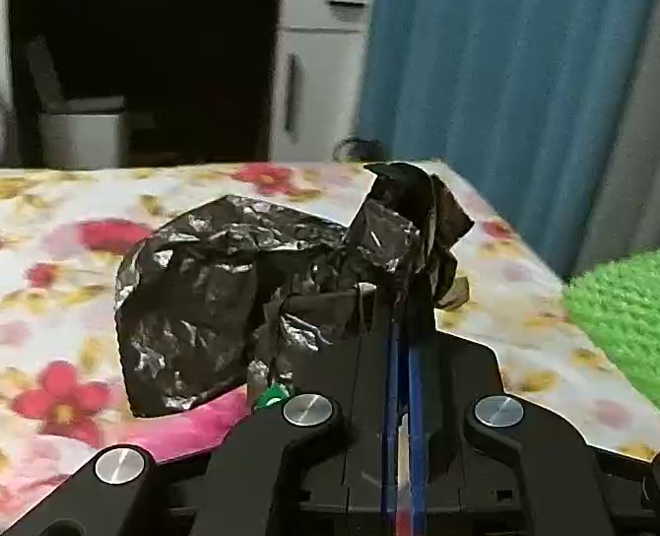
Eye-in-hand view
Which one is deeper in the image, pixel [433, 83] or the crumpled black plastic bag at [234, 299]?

Pixel [433, 83]

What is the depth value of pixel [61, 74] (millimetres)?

1514 mm

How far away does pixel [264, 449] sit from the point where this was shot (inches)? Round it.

3 in

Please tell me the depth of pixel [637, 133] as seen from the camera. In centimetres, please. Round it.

58 cm

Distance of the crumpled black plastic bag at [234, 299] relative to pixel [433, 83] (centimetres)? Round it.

100 cm

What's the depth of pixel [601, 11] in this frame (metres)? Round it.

0.58 m

